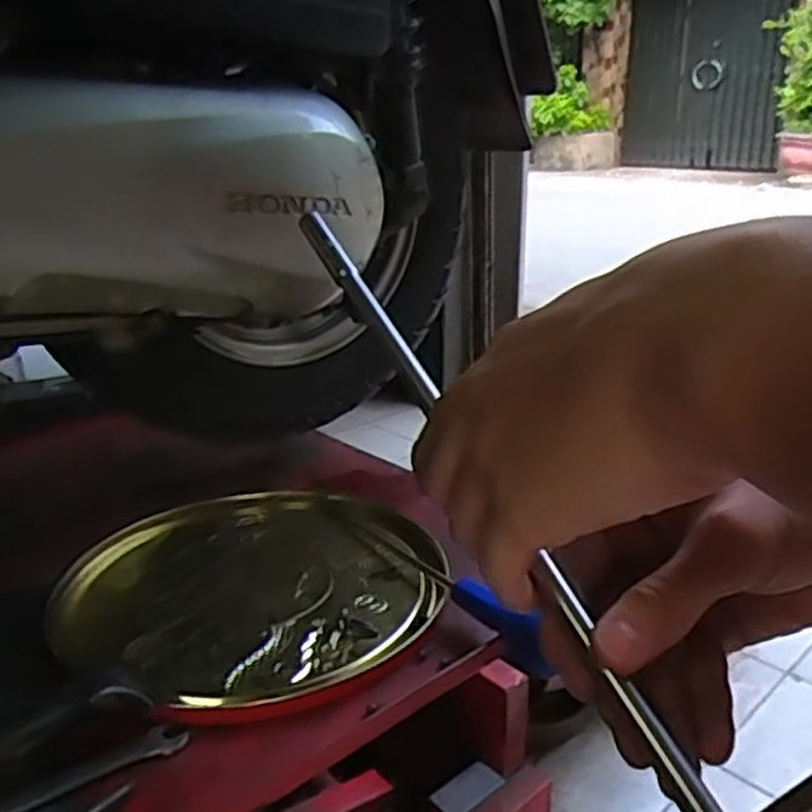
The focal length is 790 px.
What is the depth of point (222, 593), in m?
0.553
